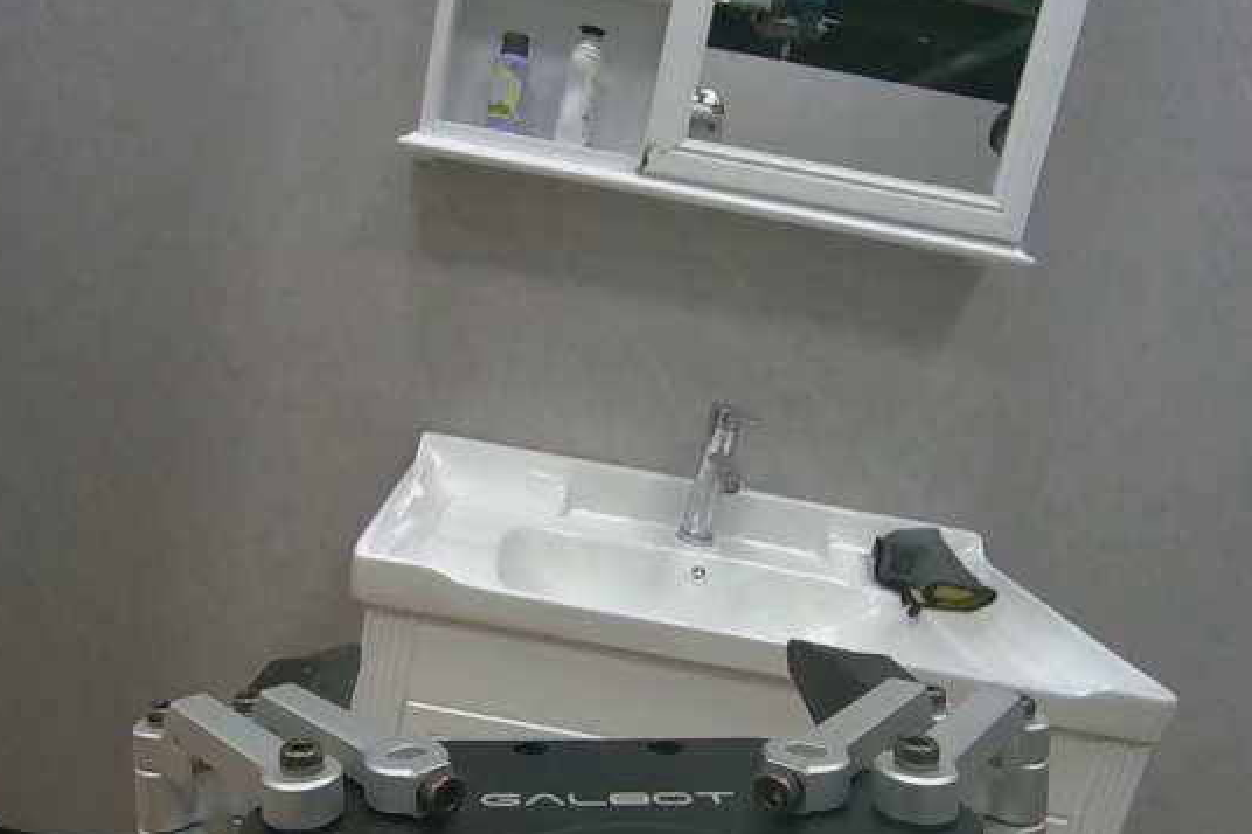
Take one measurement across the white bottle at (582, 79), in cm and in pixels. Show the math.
Actual span ≈ 14.2 cm
Opposite edges: (570, 144), (593, 27)
Span in the image = √((593 − 570)² + (144 − 27)²) = 119 px
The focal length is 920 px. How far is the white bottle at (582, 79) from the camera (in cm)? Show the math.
Depth = focal length × actual span / span in the image = 920 × 14.2 / 119 = 109.8 cm
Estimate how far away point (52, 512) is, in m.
1.349
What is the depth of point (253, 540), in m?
1.346
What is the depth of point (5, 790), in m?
1.457
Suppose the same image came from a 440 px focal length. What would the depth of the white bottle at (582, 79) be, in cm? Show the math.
Depth = focal length × actual span / span in the image = 440 × 14.2 / 119 = 52.5 cm
